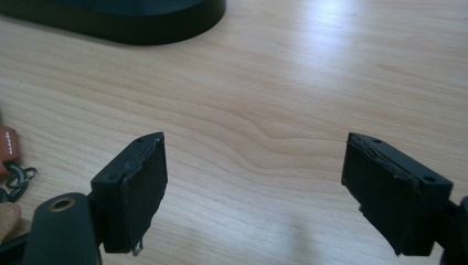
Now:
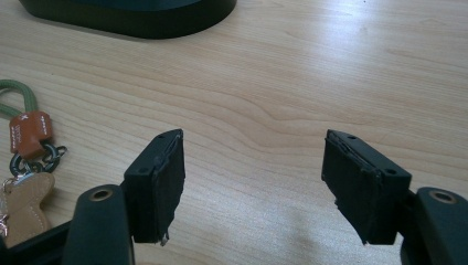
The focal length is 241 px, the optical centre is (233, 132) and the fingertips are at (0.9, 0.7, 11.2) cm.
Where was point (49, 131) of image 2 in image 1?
[15, 150]
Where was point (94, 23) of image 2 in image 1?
[72, 26]
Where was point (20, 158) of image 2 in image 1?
out of view
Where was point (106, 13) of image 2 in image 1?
[86, 16]
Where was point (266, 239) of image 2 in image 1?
out of view
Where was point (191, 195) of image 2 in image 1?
[177, 213]
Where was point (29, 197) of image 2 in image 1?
out of view
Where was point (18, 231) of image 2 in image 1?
out of view
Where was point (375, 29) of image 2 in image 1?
[366, 43]
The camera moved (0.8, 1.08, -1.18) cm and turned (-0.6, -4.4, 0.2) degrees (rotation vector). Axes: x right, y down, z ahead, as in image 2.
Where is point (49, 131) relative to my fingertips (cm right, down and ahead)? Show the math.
Match in image 1: (15, 150)
Lens distortion: small
Without the rotation = (15, 150) rotated by (0.6, 4.4, -0.2) degrees = (47, 147)
Shift in y = 147 - 131 = 16 px
Pixels from centre = 147 - 132 = 15 px
Depth = (focal length · move down - pixels from centre · move ahead) / shift = (241 · 1.08 - 15 · (-1.18)) / 16 = (260.28 - (-17.7)) / 16 = 277.98 / 16 = 17.4 cm
Right of the camera ≈ -13.5 cm
Down from the camera ≈ 0.0 cm
From the fingertips = (right, down, depth) - fingertips = (-13.5, 0.0, 17.4) - (0.9, 0.7, 11.2) = (-14.4, -0.7, 6.2) cm
Would closing now pinch that exact spot? no
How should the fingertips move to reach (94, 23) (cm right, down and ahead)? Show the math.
Match in image 1: (72, 26)
Lens distortion: small
Without the rotation = (72, 26) rotated by (0.6, 4.4, -0.2) degrees = (97, 28)
Shift in y = 28 - 23 = 5 px, too small to triangulate
Depth ≈ 25.7 cm
Right of the camera ≈ -15.0 cm
Down from the camera ≈ -11.7 cm
From the fingertips = (right, down, depth) - fingertips = (-15.0, -11.7, 25.7) - (0.9, 0.7, 11.2) = (-15.9, -12.4, 14.5) cm
Would closing now pinch that exact spot? no
